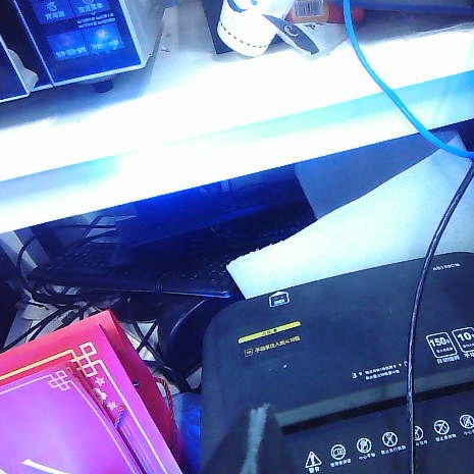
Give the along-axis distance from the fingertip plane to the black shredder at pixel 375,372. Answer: 23.4 cm.
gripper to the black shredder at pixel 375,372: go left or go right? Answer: Right.
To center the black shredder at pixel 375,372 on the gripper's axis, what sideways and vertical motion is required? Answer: Right: 7.4 cm and down: 25.5 cm.
